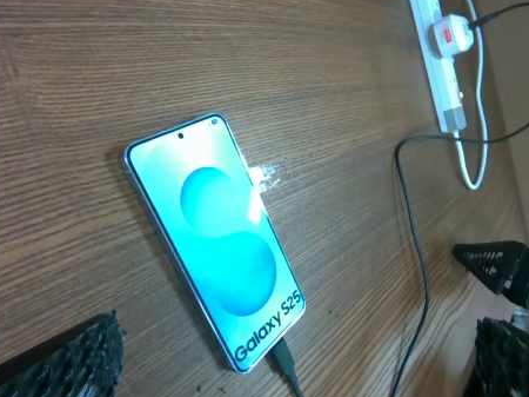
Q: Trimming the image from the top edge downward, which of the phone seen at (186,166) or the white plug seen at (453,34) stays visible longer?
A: the phone
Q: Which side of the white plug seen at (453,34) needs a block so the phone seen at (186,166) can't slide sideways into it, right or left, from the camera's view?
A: left
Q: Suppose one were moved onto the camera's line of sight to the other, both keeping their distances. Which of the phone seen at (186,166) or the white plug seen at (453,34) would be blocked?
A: the white plug
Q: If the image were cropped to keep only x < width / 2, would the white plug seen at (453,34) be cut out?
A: yes
